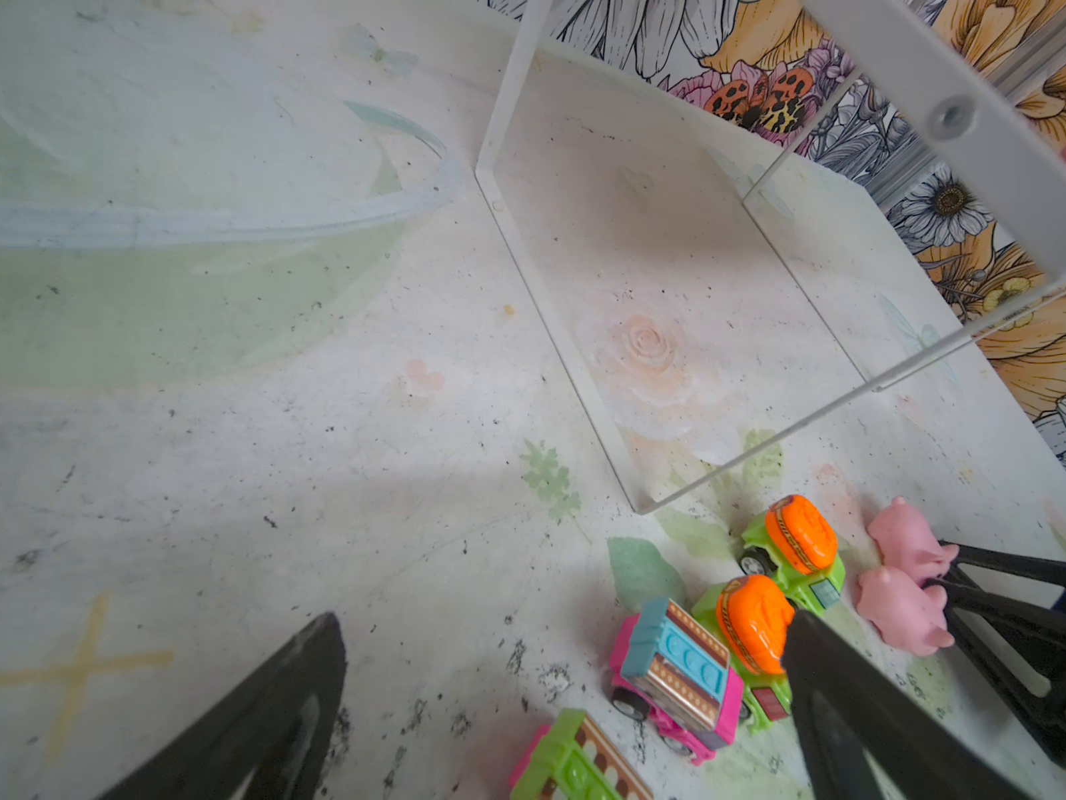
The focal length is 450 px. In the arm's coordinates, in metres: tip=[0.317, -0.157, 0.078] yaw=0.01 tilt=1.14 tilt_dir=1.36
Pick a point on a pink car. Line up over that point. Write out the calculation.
Pink car: at (633, 704)
Where the gripper would land: (468, 676)
Offset right in the picture ~ 0.056 m
Offset up in the picture ~ -0.007 m
Picture right, in the arm's axes = (cos(yaw), sin(yaw)) = (cos(0.01), sin(0.01)) = (1.000, 0.010)
Picture up, in the arm's axes = (-sin(yaw), cos(yaw)) = (-0.010, 1.000)
Move = offset right * picture right + offset up * picture up = 0.056 * (1.000, 0.010) + (-0.007) * (-0.010, 1.000) = (0.056, -0.006) m
Goal = tip + move = (0.317, -0.157) + (0.056, -0.006) = (0.373, -0.163) m
Distance to move = sqrt(0.056**2 + (-0.006)**2) = 0.056 m
Lined up before moving (within 0.02 m)? 0.056 >= 0.02, so no
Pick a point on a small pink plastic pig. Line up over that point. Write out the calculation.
Small pink plastic pig: at (900, 607)
Where the gripper would land: (468, 676)
Offset right in the picture ~ 0.219 m
Offset up in the picture ~ 0.034 m
Picture right, in the arm's axes = (cos(yaw), sin(yaw)) = (cos(0.01), sin(0.01)) = (1.000, 0.010)
Picture up, in the arm's axes = (-sin(yaw), cos(yaw)) = (-0.010, 1.000)
Move = offset right * picture right + offset up * picture up = 0.219 * (1.000, 0.010) + 0.034 * (-0.010, 1.000) = (0.219, 0.036) m
Goal = tip + move = (0.317, -0.157) + (0.219, 0.036) = (0.536, -0.121) m
Distance to move = sqrt(0.219**2 + 0.036**2) = 0.222 m
Lined up before moving (within 0.02 m)? 0.222 >= 0.02, so no
